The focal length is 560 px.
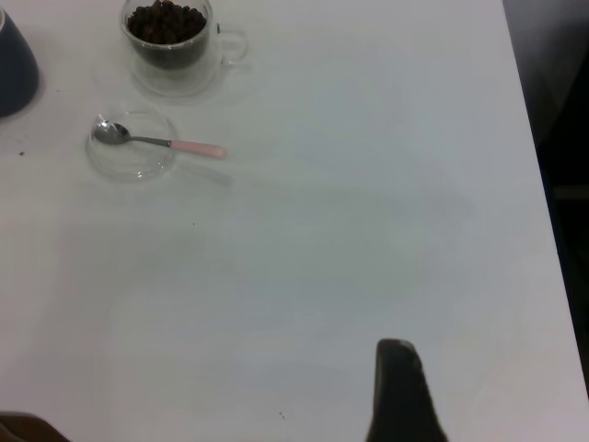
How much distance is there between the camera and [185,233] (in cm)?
51.6

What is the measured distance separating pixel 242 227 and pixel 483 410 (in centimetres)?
25.7

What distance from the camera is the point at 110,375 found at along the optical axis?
17.79 inches

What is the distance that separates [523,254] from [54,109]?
0.48m

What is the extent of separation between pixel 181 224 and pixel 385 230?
190mm

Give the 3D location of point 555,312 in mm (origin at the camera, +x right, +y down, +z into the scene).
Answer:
(233, 76, 497)

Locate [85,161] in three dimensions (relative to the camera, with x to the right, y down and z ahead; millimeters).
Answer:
(-199, -63, 547)

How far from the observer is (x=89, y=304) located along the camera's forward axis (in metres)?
0.48

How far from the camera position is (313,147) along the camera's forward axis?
0.57m

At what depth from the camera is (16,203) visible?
521mm

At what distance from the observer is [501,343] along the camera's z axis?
481mm

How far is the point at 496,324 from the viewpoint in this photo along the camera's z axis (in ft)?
1.60

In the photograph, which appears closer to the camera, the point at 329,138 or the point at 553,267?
the point at 553,267

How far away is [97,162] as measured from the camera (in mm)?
547

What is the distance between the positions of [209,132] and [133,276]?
17.0 centimetres

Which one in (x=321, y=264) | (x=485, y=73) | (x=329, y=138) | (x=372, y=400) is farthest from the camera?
(x=485, y=73)

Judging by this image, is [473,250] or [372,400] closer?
[372,400]

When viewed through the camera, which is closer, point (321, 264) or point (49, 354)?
point (49, 354)

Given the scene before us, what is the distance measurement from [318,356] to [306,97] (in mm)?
282

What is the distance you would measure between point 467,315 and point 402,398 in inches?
16.50

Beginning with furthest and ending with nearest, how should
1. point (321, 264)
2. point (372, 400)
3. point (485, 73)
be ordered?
point (485, 73) > point (321, 264) > point (372, 400)

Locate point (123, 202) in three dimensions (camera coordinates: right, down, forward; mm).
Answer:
(-156, -23, 528)

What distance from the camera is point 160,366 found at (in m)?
0.46
